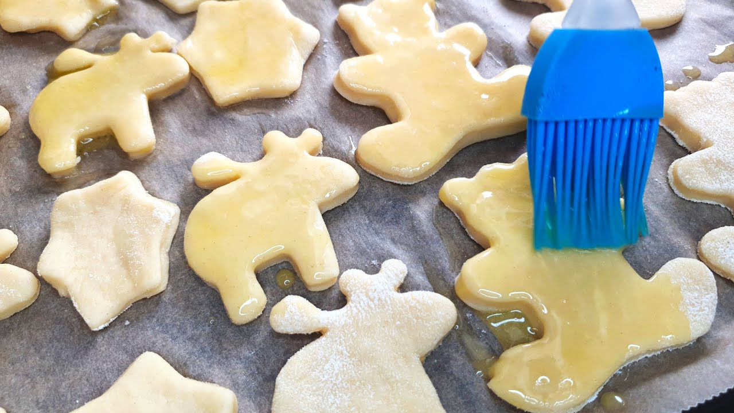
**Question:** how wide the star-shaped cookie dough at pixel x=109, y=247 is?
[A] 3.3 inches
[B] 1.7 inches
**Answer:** B

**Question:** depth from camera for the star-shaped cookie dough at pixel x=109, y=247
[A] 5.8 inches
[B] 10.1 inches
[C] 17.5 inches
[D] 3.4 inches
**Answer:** B

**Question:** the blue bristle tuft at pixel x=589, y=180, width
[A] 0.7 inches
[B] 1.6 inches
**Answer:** B

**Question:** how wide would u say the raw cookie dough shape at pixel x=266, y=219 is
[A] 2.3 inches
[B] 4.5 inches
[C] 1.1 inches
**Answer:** A

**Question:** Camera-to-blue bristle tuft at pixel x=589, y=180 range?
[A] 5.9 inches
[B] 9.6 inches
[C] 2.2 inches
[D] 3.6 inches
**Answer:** B

